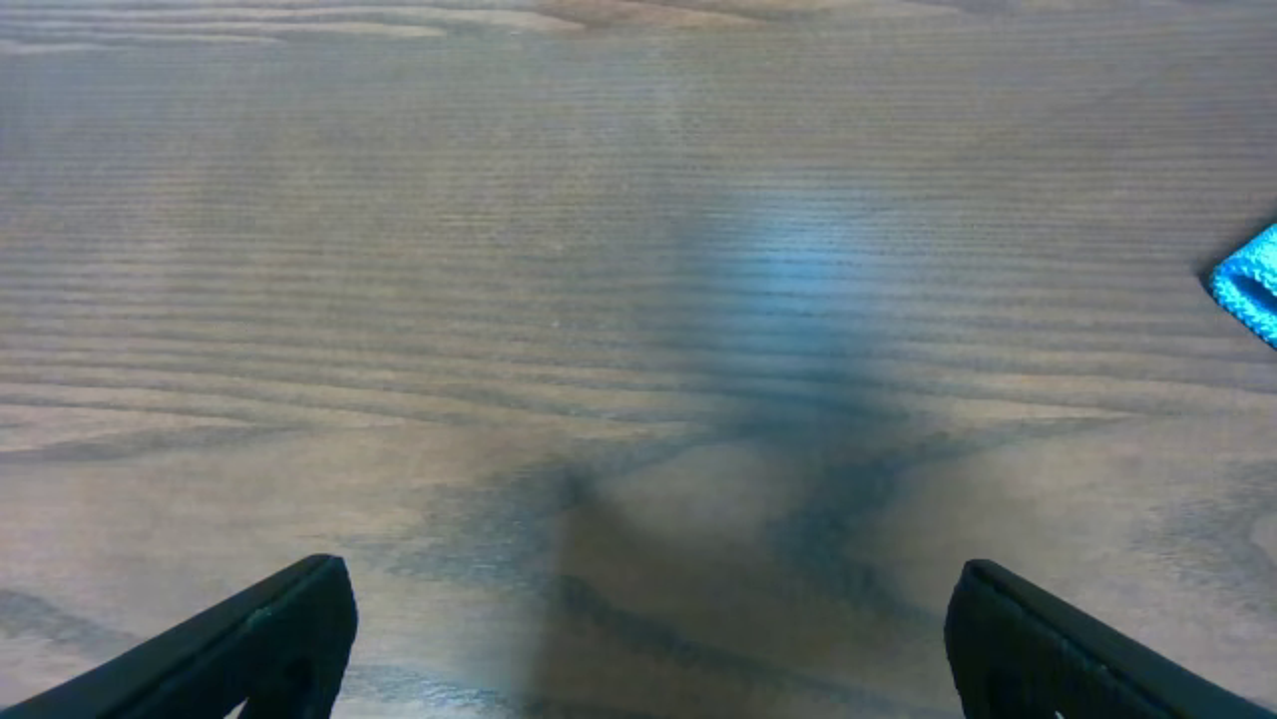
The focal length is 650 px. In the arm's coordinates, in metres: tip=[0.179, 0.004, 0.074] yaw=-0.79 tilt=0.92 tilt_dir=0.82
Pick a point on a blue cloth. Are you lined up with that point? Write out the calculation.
Blue cloth: at (1244, 278)
Going straight down, the gripper lands at: (651, 630)
Offset right in the picture ≈ 0.188 m
Offset up in the picture ≈ 0.103 m
Picture right, in the arm's axes = (cos(yaw), sin(yaw)) = (cos(-0.79), sin(-0.79)) = (0.704, -0.710)
Picture up, in the arm's axes = (-sin(yaw), cos(yaw)) = (0.710, 0.704)
Move = offset right × picture right + offset up × picture up = 0.188 × (0.704, -0.710) + 0.103 × (0.710, 0.704) = (0.205, -0.061) m
New position = tip + move = (0.179, 0.004) + (0.205, -0.061) = (0.384, -0.057) m
Length of the move = √(0.205² + (-0.061)²) = 0.214 m
Lined up (within 0.02 m)? 0.214 ≥ 0.02, so no
